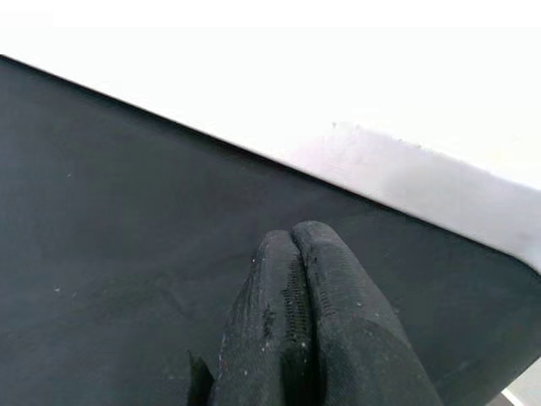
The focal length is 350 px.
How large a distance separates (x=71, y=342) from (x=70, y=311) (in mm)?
11

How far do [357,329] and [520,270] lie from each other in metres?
0.10

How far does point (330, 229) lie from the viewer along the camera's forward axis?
0.08 metres

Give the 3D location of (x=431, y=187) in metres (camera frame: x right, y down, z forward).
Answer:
(0.055, -0.005, 0.121)

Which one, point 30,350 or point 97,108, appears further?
point 97,108

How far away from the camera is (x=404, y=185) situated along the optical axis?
0.408ft

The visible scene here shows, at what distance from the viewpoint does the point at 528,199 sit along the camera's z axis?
11.1 centimetres

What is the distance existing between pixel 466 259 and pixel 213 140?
0.360ft

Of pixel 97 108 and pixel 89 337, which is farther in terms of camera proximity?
pixel 97 108

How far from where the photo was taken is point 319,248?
0.07 m

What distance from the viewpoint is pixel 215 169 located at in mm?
144

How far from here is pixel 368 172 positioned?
12.8 centimetres

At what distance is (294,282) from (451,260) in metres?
0.09

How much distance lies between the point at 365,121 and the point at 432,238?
0.05 meters

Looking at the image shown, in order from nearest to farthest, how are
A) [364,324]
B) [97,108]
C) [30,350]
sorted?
[364,324] < [30,350] < [97,108]

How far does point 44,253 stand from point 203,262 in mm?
58

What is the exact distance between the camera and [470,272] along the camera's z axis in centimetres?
12.2

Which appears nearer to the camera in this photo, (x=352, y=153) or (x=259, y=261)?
(x=259, y=261)

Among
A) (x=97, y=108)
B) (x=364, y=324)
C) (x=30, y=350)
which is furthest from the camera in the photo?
(x=97, y=108)

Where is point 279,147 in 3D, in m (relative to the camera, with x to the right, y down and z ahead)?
(0.002, -0.021, 0.134)

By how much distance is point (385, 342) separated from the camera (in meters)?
0.05

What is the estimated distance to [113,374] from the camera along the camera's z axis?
4.13 inches

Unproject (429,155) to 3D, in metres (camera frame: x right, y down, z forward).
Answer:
(0.052, -0.015, 0.115)
